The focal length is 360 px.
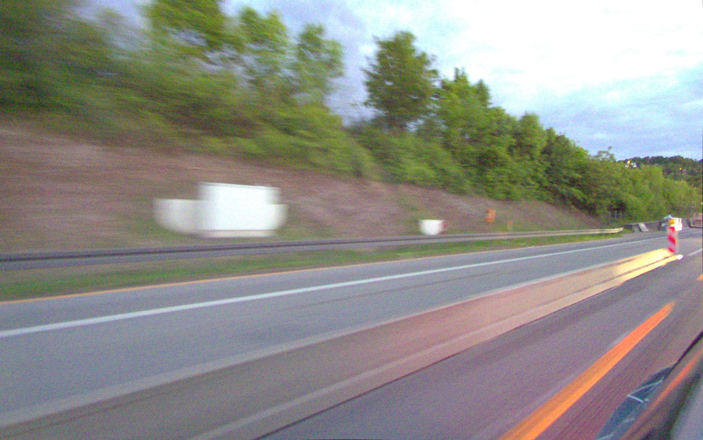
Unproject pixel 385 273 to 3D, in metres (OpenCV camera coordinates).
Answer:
(1.00, 1.47, 9.60)

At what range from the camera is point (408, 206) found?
23.2 meters

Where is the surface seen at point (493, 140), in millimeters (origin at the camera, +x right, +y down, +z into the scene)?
(14674, -7259, 36507)

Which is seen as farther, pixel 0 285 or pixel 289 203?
pixel 289 203

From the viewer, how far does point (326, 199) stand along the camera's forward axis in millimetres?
19426

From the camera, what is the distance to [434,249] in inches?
584

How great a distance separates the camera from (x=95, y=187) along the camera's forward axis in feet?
43.5

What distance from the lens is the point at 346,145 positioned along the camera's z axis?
26.5 meters

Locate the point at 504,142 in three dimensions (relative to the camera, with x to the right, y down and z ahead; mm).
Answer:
(15388, -6815, 35391)

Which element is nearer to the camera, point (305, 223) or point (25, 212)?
point (25, 212)

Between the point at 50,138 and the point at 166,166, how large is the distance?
436 cm

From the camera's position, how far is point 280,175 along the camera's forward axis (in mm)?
19462

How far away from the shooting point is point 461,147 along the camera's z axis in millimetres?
35134

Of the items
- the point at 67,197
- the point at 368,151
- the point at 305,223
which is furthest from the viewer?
the point at 368,151

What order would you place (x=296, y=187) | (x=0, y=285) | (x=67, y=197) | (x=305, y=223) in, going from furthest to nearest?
(x=296, y=187) > (x=305, y=223) > (x=67, y=197) > (x=0, y=285)

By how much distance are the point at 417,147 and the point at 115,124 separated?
808 inches

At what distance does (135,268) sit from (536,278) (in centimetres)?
1056

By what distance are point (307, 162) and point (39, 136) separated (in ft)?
40.5

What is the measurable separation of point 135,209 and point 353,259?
8.10 m

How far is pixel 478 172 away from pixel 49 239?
1282 inches

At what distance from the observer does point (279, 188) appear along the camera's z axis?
1836 centimetres

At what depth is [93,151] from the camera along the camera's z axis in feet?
49.8

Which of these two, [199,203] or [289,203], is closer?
[199,203]
